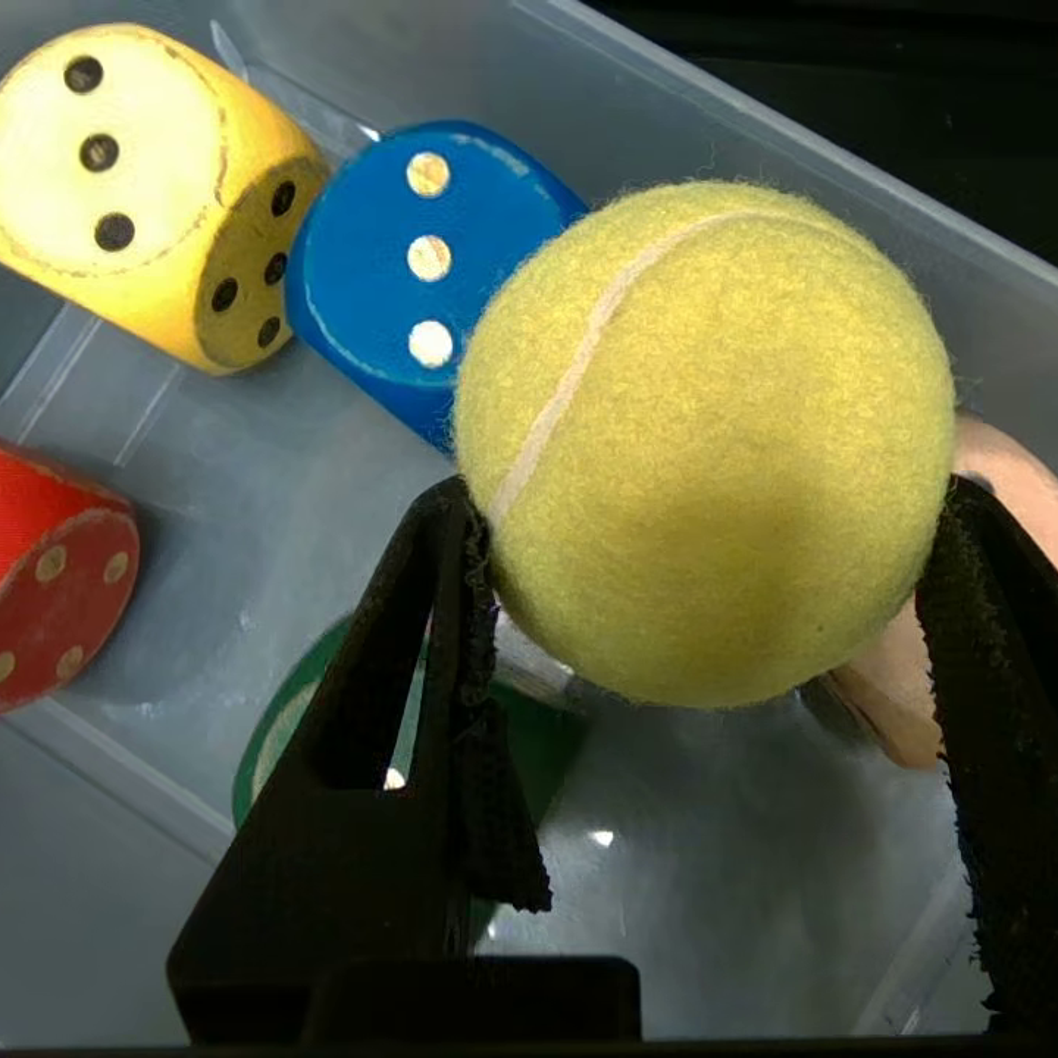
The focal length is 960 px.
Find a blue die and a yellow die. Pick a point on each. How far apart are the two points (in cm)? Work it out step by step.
Blue die: at (440, 207), depth ≈ 16.7 cm
Yellow die: at (146, 174), depth ≈ 16.8 cm
Gap in the image plane ≈ 5.2 cm
Depth gap = 16.8 − 16.7 = 0.1 cm
Distance = √(gap in the image plane² + depth gap²) = √(5.2² + 0.1²) = 5.2 cm
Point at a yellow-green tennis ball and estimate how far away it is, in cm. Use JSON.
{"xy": [707, 379], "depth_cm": 8.8}
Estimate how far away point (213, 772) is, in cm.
21.0
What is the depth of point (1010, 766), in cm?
8.1
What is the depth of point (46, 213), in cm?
16.8
